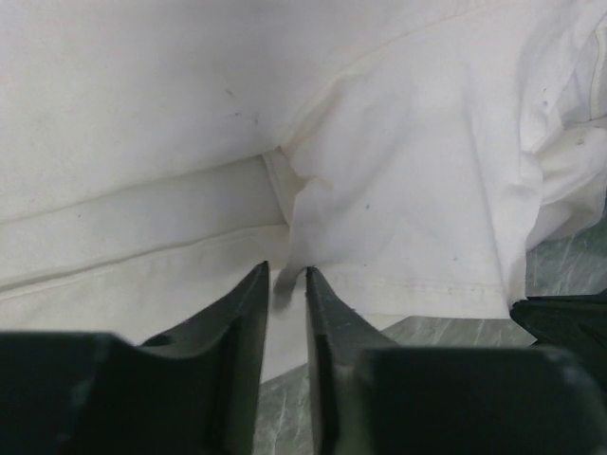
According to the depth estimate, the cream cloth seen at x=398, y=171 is 0.179 metres from the camera.
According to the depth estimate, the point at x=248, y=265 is 0.181 metres from the camera.
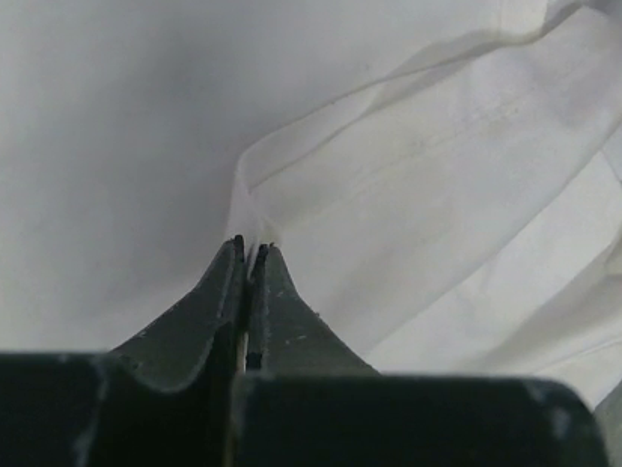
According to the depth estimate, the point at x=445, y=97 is 0.191 metres from the camera.
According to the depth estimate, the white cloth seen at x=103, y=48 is 0.141 metres from the camera.
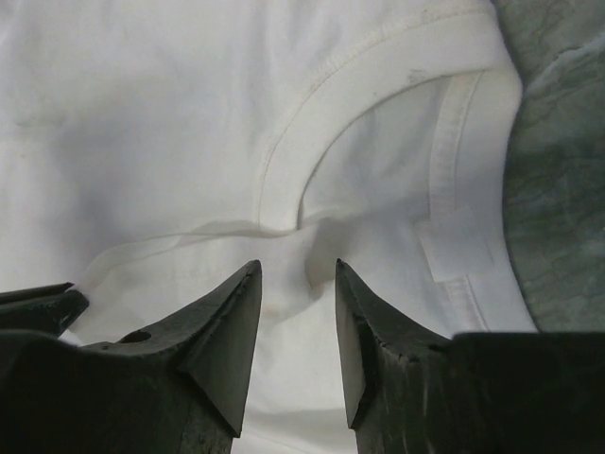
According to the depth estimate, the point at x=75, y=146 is 0.218 metres from the camera.
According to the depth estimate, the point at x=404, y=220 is 0.172 metres from the camera.
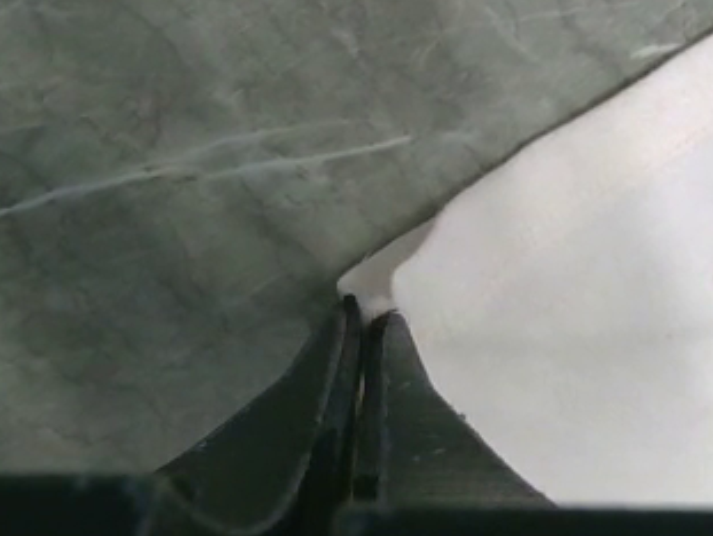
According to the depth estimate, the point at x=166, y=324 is 0.150 metres from the camera.
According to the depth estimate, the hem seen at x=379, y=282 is 0.164 metres from the camera.
